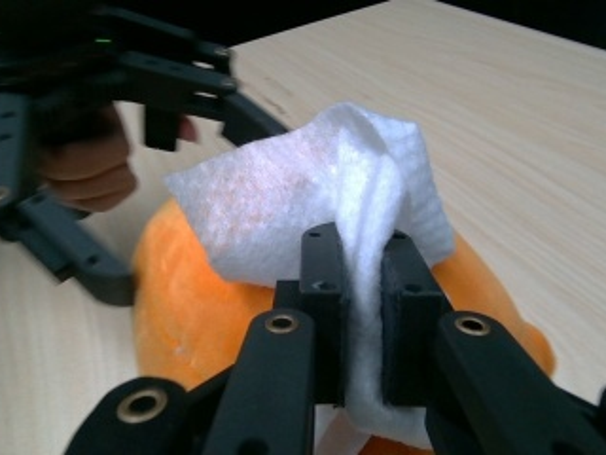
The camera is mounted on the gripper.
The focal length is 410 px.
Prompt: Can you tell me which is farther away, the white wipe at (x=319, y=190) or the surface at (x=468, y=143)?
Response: surface at (x=468, y=143)

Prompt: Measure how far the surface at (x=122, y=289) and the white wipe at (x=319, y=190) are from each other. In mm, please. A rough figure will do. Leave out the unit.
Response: 72

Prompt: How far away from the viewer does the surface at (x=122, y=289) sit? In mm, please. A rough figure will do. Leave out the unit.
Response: 131

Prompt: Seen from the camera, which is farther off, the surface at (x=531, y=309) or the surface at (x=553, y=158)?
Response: surface at (x=553, y=158)

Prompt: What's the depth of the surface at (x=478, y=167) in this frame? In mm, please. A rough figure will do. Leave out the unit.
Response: 308

